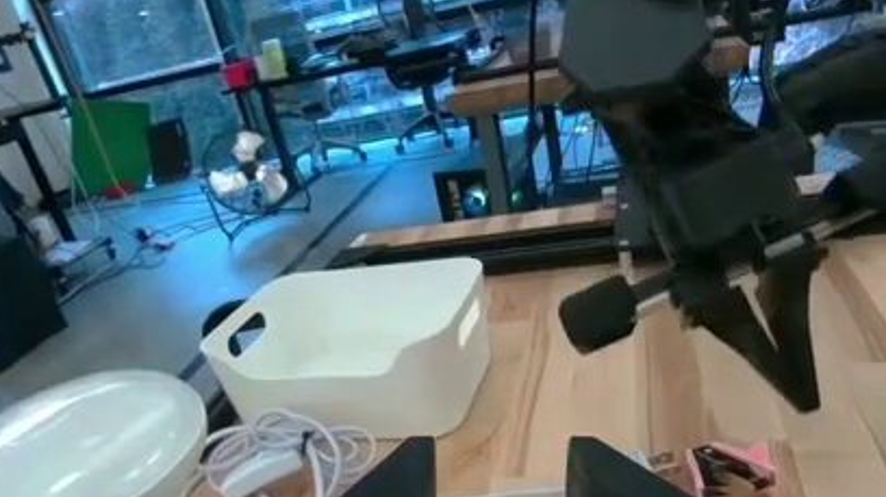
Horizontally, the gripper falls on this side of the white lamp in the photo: right
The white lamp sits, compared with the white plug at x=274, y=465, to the left in the photo.
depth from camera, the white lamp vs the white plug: closer
